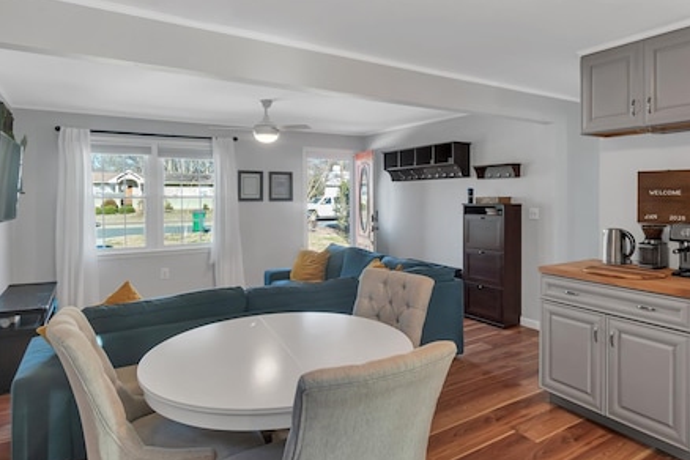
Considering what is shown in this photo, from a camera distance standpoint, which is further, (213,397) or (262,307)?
(262,307)

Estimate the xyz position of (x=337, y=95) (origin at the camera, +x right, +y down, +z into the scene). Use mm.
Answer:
(-40, -910, 3198)

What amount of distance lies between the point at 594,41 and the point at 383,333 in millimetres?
2206

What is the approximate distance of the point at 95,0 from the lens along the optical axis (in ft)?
7.82

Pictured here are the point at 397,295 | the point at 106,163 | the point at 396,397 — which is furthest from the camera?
the point at 106,163

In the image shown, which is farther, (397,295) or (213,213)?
(213,213)

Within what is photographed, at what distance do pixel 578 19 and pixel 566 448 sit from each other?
235 centimetres

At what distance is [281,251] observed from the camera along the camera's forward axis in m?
6.96

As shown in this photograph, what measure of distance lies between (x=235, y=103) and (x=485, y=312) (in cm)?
341

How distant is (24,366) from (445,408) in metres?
2.39

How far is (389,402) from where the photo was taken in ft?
4.36

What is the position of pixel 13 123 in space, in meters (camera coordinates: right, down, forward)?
(-3.40, -1.12, 5.27)

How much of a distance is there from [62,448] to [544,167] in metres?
4.33

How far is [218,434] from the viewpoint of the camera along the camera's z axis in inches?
79.1

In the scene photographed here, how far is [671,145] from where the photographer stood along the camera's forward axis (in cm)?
283

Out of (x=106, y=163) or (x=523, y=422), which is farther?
(x=106, y=163)

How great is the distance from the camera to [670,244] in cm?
286

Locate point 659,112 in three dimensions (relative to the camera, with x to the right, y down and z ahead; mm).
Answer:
(1824, -680, 2587)

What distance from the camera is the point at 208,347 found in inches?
87.3

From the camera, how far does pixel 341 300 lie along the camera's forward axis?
338cm

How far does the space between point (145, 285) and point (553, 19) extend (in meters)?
5.48

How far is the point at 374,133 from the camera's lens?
718 centimetres

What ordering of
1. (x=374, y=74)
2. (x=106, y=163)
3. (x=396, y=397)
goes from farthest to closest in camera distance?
1. (x=106, y=163)
2. (x=374, y=74)
3. (x=396, y=397)
